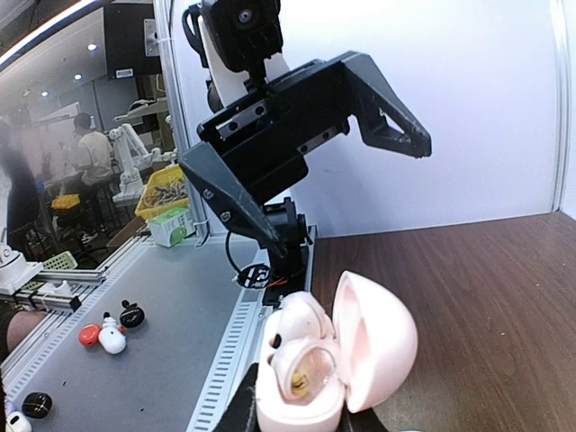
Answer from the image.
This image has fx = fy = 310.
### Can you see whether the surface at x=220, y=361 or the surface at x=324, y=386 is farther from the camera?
The surface at x=220, y=361

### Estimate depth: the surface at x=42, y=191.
253.0 cm

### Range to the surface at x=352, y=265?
58.6 cm

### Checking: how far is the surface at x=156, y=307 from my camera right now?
52.9 cm

